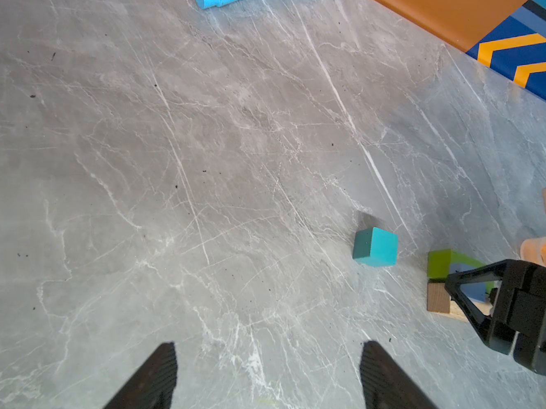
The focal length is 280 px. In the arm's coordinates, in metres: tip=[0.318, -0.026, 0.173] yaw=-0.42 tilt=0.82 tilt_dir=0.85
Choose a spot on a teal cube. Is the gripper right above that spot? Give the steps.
Teal cube: at (374, 242)
Spot straight below the gripper: (212, 320)
Error right in the image ≈ 0.149 m
Error up in the image ≈ 0.064 m
Image right, in the arm's axes = (cos(yaw), sin(yaw)) = (cos(-0.42), sin(-0.42)) = (0.913, -0.408)
Image up, in the arm's axes = (-sin(yaw), cos(yaw)) = (0.408, 0.913)
Move = error right × image right + error up × image up = 0.149 × (0.913, -0.408) + 0.064 × (0.408, 0.913) = (0.162, -0.002) m
New position = tip + move = (0.318, -0.026) + (0.162, -0.002) = (0.480, -0.028) m
Distance to move = √(0.162² + (-0.002)²) = 0.162 m
Lined up (within 0.02 m)? 0.162 ≥ 0.02, so no
